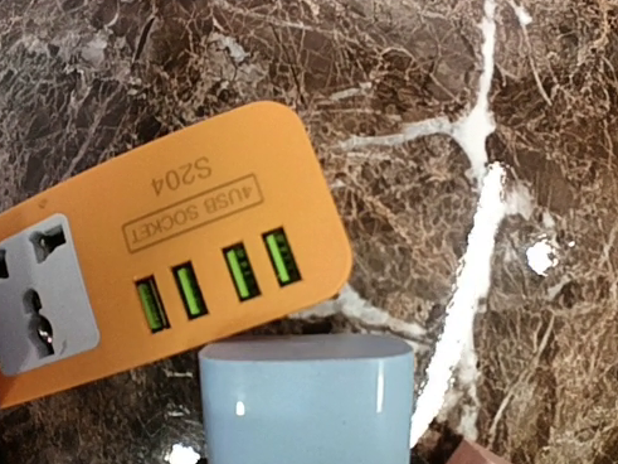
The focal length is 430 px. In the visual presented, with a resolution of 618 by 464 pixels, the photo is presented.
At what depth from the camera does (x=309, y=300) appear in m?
0.09

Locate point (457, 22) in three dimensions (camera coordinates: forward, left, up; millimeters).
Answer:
(136, -53, 75)

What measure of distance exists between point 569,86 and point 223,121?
12.5 centimetres

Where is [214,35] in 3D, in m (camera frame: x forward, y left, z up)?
(0.133, 0.031, 0.066)

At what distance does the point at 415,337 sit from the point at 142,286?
0.08 meters

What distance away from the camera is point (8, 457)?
0.373 feet

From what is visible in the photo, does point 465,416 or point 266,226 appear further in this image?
point 465,416

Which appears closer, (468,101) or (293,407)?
(293,407)

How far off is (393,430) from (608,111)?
14.2 cm

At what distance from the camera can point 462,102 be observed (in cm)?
13.2

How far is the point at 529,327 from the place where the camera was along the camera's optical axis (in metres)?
0.12

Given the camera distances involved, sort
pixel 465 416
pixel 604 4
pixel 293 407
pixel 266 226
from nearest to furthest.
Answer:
pixel 293 407, pixel 266 226, pixel 465 416, pixel 604 4

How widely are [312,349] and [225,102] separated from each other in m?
0.08

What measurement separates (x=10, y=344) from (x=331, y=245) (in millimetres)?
85

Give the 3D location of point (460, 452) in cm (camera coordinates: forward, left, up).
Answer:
(11.1, -4.5, -6.4)

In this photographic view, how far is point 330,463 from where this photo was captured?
0.234ft

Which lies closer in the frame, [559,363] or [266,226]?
[266,226]

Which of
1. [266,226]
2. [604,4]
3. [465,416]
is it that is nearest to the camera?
[266,226]

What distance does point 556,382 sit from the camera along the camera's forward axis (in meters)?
0.12

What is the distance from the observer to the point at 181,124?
129 mm

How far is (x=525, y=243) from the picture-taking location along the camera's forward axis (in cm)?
12.7

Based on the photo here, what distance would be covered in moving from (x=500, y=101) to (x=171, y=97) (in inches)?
4.26

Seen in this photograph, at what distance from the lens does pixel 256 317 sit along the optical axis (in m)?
0.09
